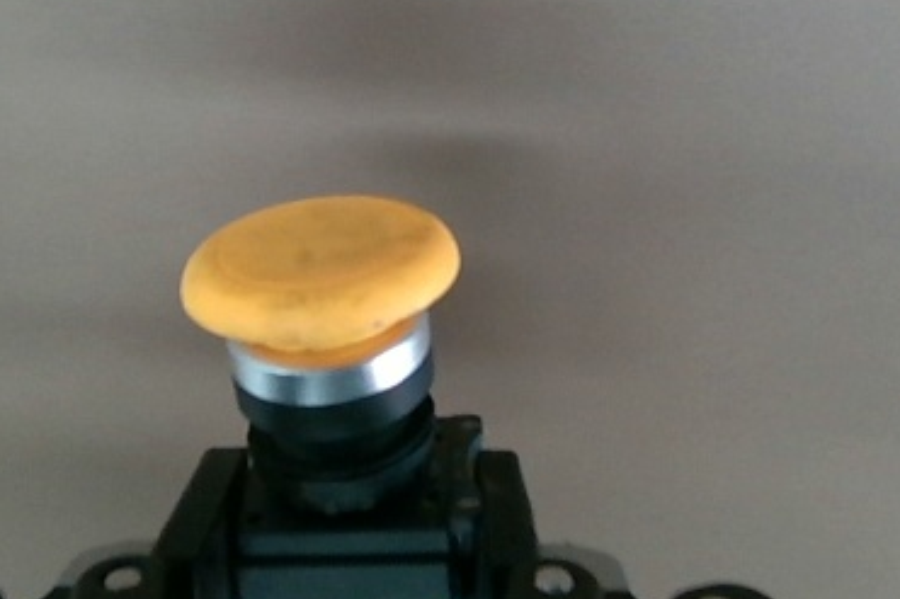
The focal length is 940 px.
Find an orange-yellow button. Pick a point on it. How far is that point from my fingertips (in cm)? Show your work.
Where the fingertips would meet: pixel (366, 508), depth ~ 16.4 cm
Orange-yellow button: pixel (306, 282), depth ~ 12.7 cm
Forward = object depth - fingertip depth = 12.7 - 16.4 = -3.7 cm
Right of the fingertips ~ -0.6 cm
Down from the fingertips ~ -4.4 cm
Straight-line distance = sqrt(forward**2 + right**2 + down**2) = sqrt((-3.7)**2 + (-0.6)**2 + (-4.4)**2) = 5.8 cm
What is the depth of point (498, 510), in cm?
13.6
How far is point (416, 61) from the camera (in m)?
0.26
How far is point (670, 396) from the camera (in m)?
0.29
